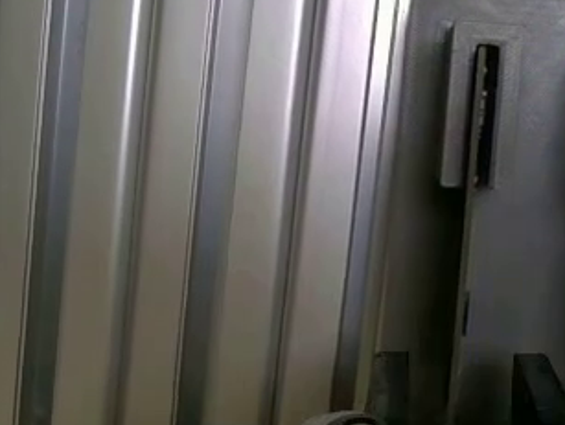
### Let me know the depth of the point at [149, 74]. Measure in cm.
Its depth is about 18.7 centimetres.

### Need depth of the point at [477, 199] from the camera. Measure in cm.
Maybe 16.9 centimetres.

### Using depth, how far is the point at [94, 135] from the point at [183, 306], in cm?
4.8 centimetres

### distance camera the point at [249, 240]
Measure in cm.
18.7 centimetres, roughly.

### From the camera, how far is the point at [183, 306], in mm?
It's about 192 millimetres away.

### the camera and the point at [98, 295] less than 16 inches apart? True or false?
true

